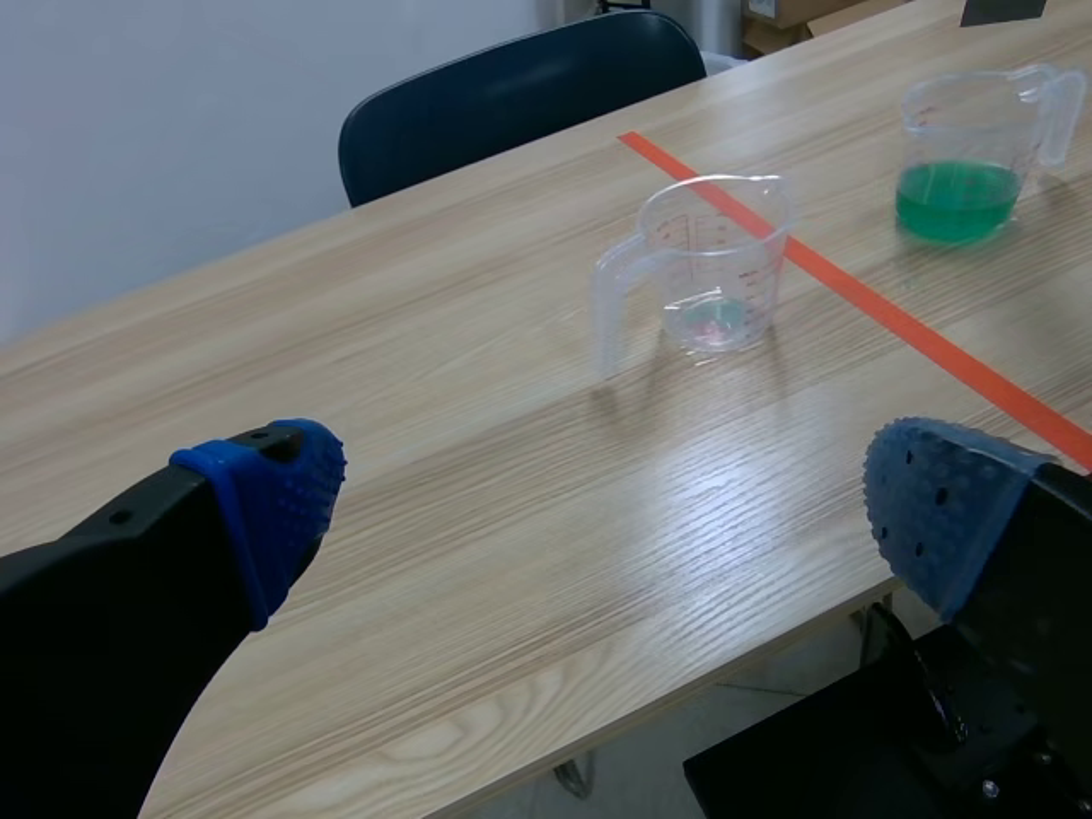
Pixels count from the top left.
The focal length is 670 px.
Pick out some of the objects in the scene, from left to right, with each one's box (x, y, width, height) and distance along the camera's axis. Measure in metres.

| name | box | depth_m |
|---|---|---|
| dark blue chair | [340, 12, 366, 194] | 0.746 |
| clear plastic measuring cup | [592, 176, 200, 203] | 0.452 |
| red tape strip | [619, 131, 473, 338] | 0.342 |
| cardboard box | [742, 0, 167, 58] | 2.370 |
| clear plastic measuring cup | [896, 65, 191, 177] | 0.419 |

